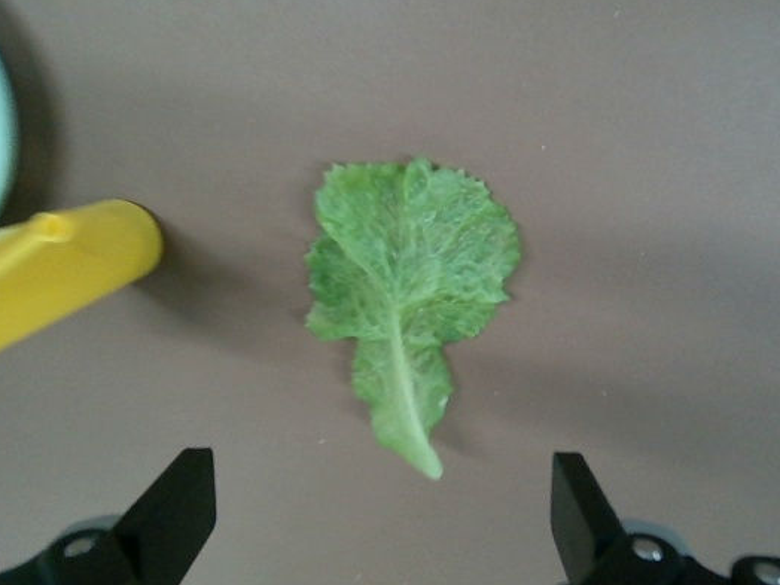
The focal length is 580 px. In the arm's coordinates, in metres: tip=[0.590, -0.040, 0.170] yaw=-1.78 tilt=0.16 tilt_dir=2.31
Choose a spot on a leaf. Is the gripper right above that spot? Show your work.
Leaf: pixel (414, 253)
Going straight down, the gripper lands at: (429, 299)
Gap right in the image ~ -0.008 m
Gap up in the image ~ 0.024 m
Image right, in the arm's axes = (cos(yaw), sin(yaw)) = (cos(-1.78), sin(-1.78)) = (-0.208, -0.978)
Image up, in the arm's axes = (-sin(yaw), cos(yaw)) = (0.978, -0.208)
Move = gap right * image right + gap up * image up = -0.008 * (-0.208, -0.978) + 0.024 * (0.978, -0.208) = (0.025, 0.003) m
New position = tip + move = (0.590, -0.040) + (0.025, 0.003) = (0.615, -0.037) m
Distance to move = sqrt(0.025**2 + 0.003**2) = 0.025 m
Lined up (within 0.02 m)? 0.025 >= 0.02, so no
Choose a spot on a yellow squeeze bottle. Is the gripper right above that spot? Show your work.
Yellow squeeze bottle: pixel (17, 279)
Going straight down, the gripper lands at: (429, 299)
Gap right in the image ~ -0.156 m
Gap up in the image ~ 0.035 m
Image right, in the arm's axes = (cos(yaw), sin(yaw)) = (cos(-1.78), sin(-1.78)) = (-0.208, -0.978)
Image up, in the arm's axes = (-sin(yaw), cos(yaw)) = (0.978, -0.208)
Move = gap right * image right + gap up * image up = -0.156 * (-0.208, -0.978) + 0.035 * (0.978, -0.208) = (0.067, 0.145) m
New position = tip + move = (0.590, -0.040) + (0.067, 0.145) = (0.657, 0.105) m
Distance to move = sqrt(0.067**2 + 0.145**2) = 0.160 m
Lined up (within 0.02 m)? 0.160 >= 0.02, so no
